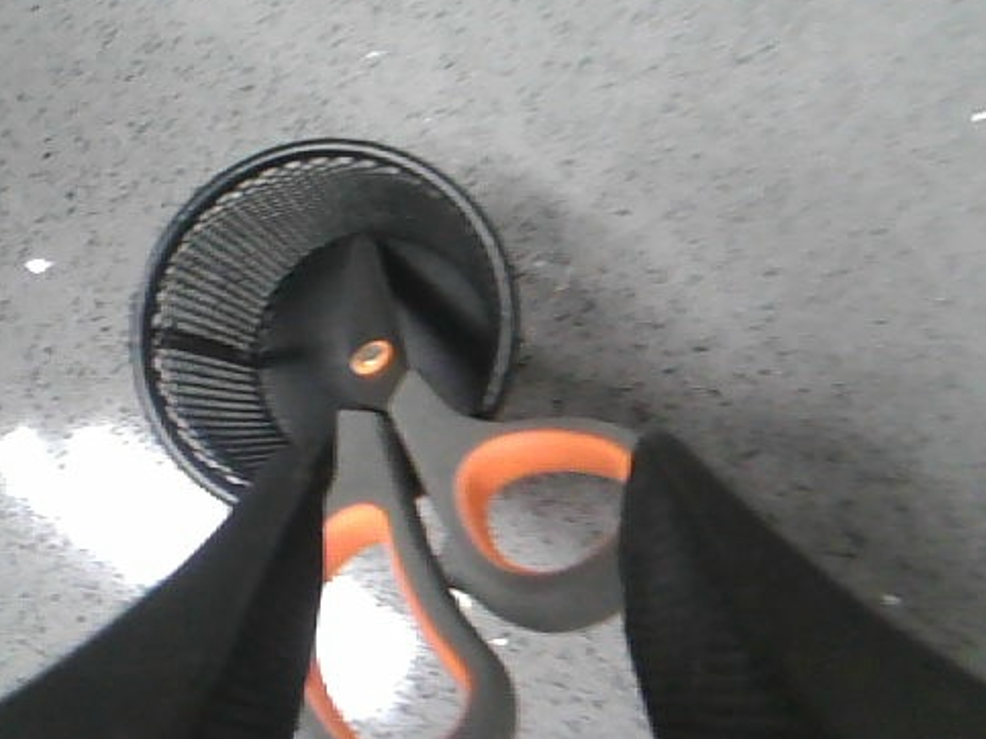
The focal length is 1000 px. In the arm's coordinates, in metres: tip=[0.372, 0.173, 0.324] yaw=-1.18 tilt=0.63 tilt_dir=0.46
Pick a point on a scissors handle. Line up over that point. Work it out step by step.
Scissors handle: pixel (464, 458)
Where the gripper would land: (504, 517)
Offset right in the image ≈ -0.007 m
Offset up in the image ≈ 0.012 m
Image right, in the arm's axes = (cos(yaw), sin(yaw)) = (cos(-1.18), sin(-1.18)) = (0.381, -0.925)
Image up, in the arm's axes = (-sin(yaw), cos(yaw)) = (0.925, 0.381)
Move = offset right × image right + offset up × image up = -0.007 × (0.381, -0.925) + 0.012 × (0.925, 0.381) = (0.008, 0.011) m
New position = tip + move = (0.372, 0.173) + (0.008, 0.011) = (0.380, 0.184) m
Distance to move = √(0.008² + 0.011²) = 0.014 m
Lined up before moving (within 0.02 m)? 0.014 < 0.02, so yes
